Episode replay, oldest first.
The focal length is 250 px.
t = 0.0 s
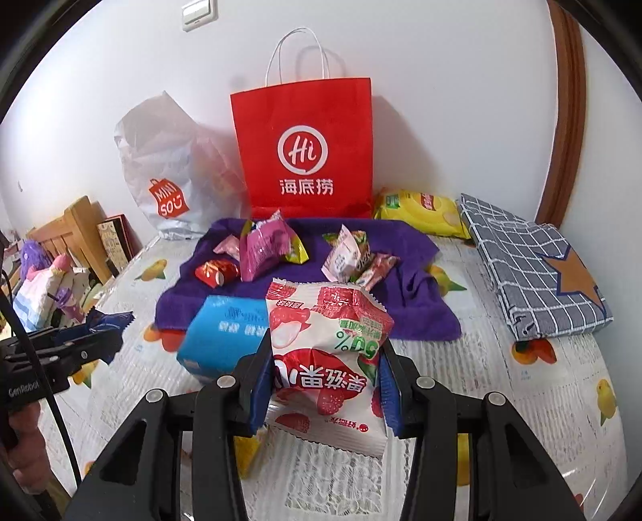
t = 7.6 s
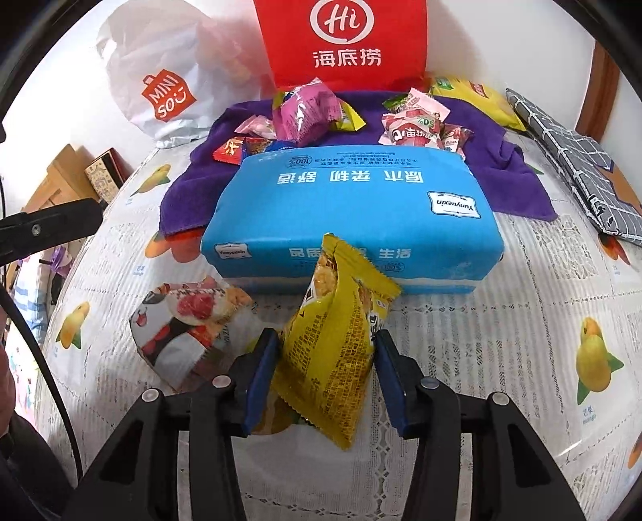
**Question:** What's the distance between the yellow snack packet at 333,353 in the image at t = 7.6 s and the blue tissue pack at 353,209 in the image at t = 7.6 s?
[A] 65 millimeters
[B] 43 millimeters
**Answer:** A

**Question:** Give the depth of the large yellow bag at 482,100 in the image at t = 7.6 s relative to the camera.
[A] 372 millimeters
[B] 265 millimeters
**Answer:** B

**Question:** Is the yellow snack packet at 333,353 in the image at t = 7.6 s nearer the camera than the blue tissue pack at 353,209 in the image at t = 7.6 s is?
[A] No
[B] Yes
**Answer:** B

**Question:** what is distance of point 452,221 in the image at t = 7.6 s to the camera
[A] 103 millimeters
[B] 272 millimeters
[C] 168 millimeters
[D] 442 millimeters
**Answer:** A

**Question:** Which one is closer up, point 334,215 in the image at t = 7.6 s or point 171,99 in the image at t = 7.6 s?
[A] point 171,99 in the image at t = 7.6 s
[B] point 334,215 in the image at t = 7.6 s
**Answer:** B

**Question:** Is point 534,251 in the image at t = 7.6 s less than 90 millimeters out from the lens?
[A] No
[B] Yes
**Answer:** A

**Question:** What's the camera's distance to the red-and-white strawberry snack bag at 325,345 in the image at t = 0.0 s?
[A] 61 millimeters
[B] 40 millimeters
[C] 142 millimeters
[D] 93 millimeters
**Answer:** D

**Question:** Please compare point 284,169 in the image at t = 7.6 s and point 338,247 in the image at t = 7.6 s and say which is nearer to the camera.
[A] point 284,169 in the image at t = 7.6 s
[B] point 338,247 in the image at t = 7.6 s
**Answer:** B

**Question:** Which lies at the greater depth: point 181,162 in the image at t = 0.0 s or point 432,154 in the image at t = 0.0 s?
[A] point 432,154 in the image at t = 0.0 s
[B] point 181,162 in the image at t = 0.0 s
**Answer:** A

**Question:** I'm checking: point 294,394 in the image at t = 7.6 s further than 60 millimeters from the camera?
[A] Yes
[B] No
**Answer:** A

